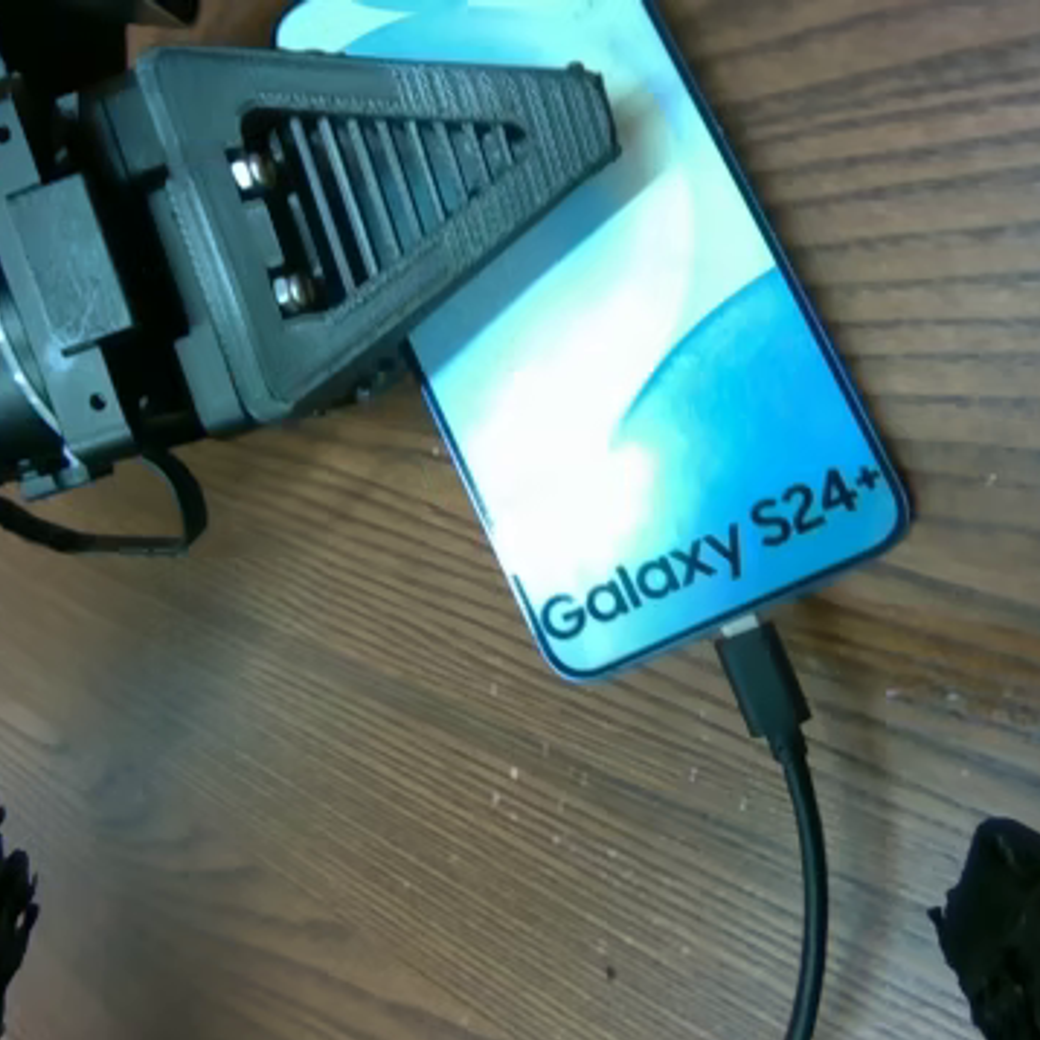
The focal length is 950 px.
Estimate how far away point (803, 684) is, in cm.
19.7
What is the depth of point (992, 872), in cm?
9.0
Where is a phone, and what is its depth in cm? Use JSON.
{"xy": [678, 474], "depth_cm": 19.2}
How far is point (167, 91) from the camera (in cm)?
15.9
